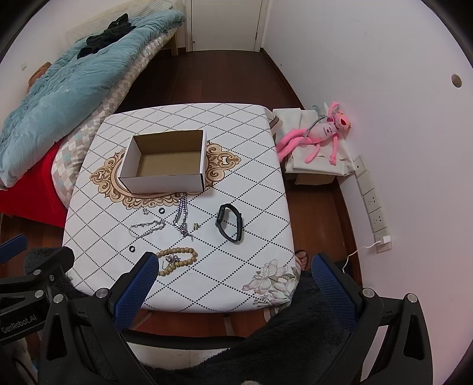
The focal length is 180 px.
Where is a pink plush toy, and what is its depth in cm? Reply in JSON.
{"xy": [337, 120], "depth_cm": 68.7}
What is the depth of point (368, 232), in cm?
65.3
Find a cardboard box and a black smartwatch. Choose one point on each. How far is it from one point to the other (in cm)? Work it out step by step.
Cardboard box: at (160, 162), depth ≈ 41.2 cm
Black smartwatch: at (232, 207), depth ≈ 37.1 cm
Difference in the image plane ≈ 20.8 cm
Depth difference = 41.2 - 37.1 = 4.1 cm
Distance = sqrt(difference in the image plane^2 + depth difference^2) = sqrt(20.8^2 + 4.1^2) = 21.2 cm
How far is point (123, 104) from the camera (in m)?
1.156
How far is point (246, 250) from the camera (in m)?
0.347
